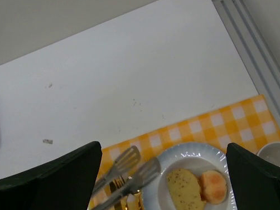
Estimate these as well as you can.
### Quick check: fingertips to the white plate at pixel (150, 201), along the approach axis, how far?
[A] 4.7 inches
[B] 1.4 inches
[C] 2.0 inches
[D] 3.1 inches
[D] 3.1 inches

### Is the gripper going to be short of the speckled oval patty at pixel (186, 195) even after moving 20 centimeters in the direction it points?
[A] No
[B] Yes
[A] No

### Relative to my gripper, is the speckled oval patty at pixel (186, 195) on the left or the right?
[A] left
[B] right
[B] right

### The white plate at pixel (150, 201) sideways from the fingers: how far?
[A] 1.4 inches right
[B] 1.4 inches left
[B] 1.4 inches left

